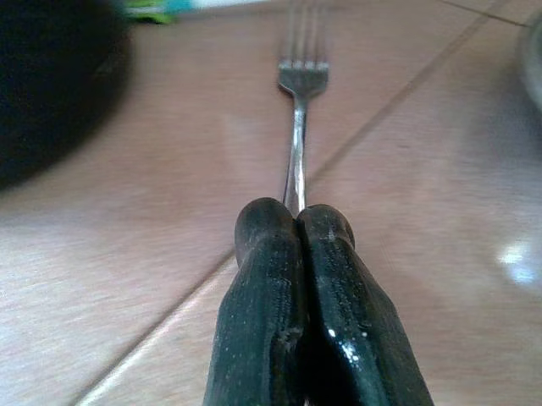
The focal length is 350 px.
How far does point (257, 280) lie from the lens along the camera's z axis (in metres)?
0.063

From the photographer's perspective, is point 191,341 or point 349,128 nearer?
point 191,341

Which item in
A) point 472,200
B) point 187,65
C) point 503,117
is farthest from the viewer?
point 187,65

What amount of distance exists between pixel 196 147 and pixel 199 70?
54 mm

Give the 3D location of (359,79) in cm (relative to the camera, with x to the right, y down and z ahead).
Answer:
(4.1, -5.7, 16.1)

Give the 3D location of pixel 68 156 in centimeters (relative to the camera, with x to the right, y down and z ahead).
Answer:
(-8.6, -1.9, 14.1)

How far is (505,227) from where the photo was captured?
0.112 metres

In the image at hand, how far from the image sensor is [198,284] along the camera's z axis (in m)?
0.107

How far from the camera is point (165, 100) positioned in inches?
6.29

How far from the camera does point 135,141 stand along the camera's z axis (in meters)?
0.145

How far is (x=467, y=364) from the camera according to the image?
0.296ft

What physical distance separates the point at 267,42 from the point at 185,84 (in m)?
0.051

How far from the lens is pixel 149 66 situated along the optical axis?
17.5cm

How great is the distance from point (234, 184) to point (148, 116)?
0.059 meters

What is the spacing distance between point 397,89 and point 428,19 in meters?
0.070

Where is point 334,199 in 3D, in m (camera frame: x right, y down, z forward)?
(0.022, -0.001, 0.122)

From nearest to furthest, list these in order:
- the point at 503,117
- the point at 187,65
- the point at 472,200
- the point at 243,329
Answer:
the point at 243,329
the point at 472,200
the point at 503,117
the point at 187,65

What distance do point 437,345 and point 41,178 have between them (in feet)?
0.501

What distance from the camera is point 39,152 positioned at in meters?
0.124

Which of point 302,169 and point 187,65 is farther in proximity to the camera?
point 187,65

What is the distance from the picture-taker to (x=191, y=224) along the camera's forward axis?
12.0cm

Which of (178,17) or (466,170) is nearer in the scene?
(466,170)
